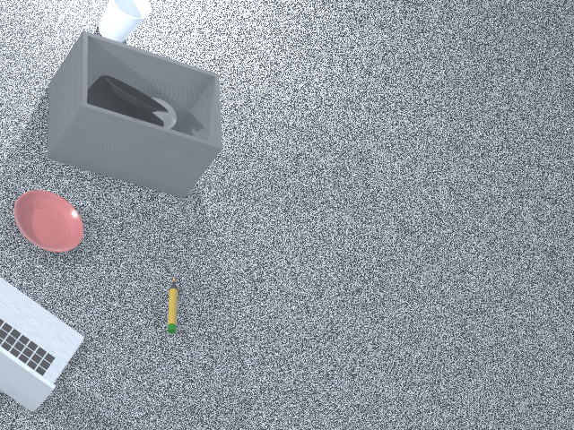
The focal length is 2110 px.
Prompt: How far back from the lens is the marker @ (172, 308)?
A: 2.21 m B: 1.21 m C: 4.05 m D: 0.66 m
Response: C

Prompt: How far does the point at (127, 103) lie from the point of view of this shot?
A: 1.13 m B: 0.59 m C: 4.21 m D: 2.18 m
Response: C

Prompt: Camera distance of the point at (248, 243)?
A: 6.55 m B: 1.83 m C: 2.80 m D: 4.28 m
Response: D

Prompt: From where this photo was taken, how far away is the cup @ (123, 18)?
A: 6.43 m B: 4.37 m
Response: B

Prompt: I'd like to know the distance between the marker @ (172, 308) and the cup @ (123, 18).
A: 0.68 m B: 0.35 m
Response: A

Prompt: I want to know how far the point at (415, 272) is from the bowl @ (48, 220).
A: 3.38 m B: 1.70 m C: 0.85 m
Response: C

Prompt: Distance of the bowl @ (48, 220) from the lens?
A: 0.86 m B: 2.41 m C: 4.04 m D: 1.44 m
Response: C

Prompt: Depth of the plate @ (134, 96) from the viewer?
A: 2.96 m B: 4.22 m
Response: B

